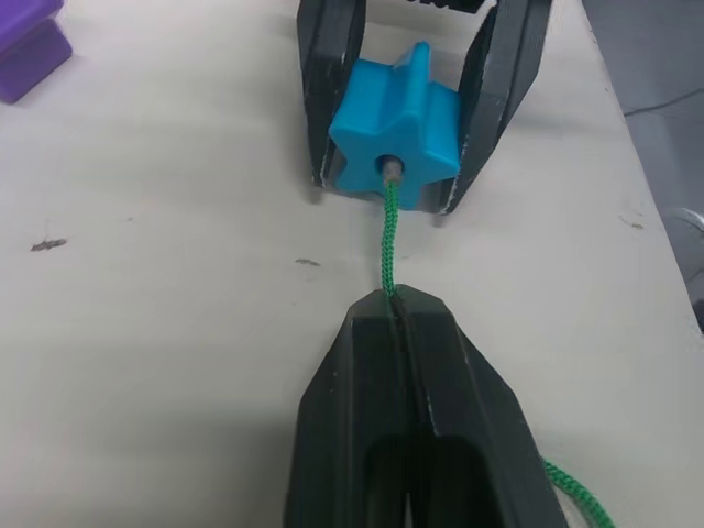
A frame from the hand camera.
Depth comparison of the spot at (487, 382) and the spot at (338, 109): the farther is the spot at (338, 109).
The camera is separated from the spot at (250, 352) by 94 millimetres.
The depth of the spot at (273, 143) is 125 millimetres.
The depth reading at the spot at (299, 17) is 106 millimetres.
